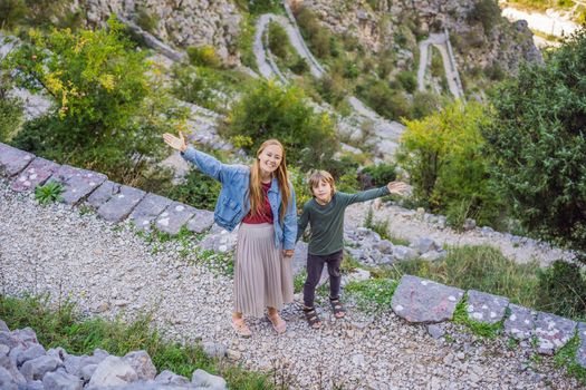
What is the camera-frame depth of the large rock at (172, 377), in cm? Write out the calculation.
Opposite edges: (159, 372), (188, 383)
Actual size across the view ≈ 20.7 cm
Size in pixels = √((188 − 159)² + (383 − 372)²) = 31 px
Focal length ≈ 510 px
Depth = focal length × actual size ÷ size in pixels = 510 × 20.7 ÷ 31 = 340.5 cm
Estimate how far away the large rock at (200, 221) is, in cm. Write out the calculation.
Opposite edges: (187, 222), (213, 222)
Actual size across the view ≈ 30.8 cm
Size in pixels = 213 − 187 = 26 px
Depth = focal length × actual size ÷ size in pixels = 510 × 30.8 ÷ 26 = 604.2 cm
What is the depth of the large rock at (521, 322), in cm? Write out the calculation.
Opposite edges: (524, 306), (515, 338)
Actual size across the view ≈ 30.4 cm
Size in pixels = √((524 − 515)² + (338 − 306)²) = 33 px
Depth = focal length × actual size ÷ size in pixels = 510 × 30.4 ÷ 33 = 469.8 cm
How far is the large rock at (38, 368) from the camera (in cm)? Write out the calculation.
Opposite edges: (24, 376), (55, 356)
Actual size across the view ≈ 22.6 cm
Size in pixels = √((55 − 24)² + (376 − 356)²) = 37 px
Depth = focal length × actual size ÷ size in pixels = 510 × 22.6 ÷ 37 = 311.5 cm
